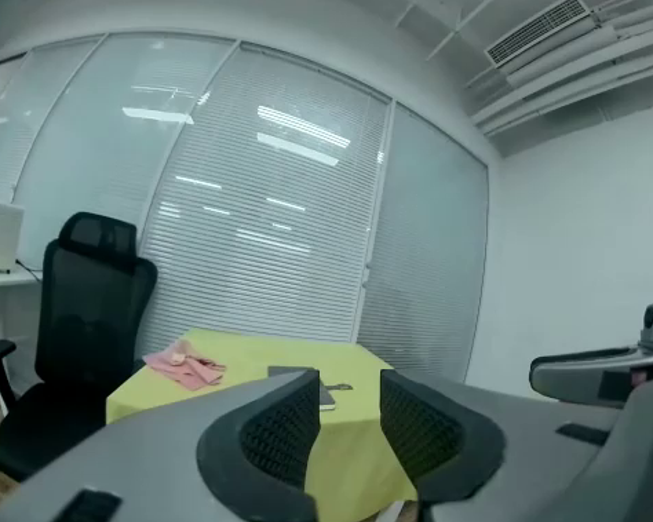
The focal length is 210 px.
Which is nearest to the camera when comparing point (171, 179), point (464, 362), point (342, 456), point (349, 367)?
point (342, 456)

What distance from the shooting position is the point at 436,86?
1.407 m

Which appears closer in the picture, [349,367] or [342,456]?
[342,456]

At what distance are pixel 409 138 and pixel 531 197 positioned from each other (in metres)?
1.207

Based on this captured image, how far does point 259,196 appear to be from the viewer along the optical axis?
3.116 feet

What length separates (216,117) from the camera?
2.956ft

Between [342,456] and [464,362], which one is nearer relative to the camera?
[342,456]

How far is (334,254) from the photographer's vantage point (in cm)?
104.1

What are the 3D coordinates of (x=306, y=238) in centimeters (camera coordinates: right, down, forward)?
(-9.7, -10.7, 100.4)

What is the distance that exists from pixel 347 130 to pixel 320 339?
1179 mm

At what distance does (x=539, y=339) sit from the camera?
36.69 inches

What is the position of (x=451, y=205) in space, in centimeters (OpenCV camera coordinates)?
(90.6, -41.7, 134.0)

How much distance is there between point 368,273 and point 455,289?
75.0cm

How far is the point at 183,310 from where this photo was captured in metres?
0.817

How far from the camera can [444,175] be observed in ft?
4.403

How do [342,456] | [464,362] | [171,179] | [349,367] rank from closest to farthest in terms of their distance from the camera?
[342,456]
[349,367]
[171,179]
[464,362]

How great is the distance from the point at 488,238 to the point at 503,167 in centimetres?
88.7

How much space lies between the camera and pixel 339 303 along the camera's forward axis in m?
1.031

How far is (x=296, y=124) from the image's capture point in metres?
1.025

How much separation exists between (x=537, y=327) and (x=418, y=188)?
1.307 meters

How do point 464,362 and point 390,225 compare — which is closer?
point 390,225

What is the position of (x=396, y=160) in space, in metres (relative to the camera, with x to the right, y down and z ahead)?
(0.432, -0.653, 1.215)

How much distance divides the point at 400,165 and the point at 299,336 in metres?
1.176
